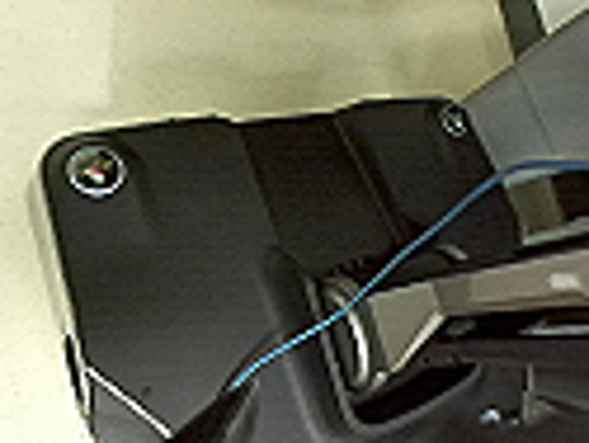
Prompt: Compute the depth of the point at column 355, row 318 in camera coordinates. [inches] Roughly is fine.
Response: It's 16 in away.

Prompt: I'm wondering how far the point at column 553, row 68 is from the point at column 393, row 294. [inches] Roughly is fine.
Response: About 21 in.

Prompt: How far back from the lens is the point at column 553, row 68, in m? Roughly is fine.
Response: Maybe 0.66 m.

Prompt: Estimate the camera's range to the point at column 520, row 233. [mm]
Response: Roughly 669 mm from the viewpoint.

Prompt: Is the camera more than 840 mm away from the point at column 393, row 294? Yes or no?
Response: No.

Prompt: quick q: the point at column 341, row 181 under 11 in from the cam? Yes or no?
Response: No.

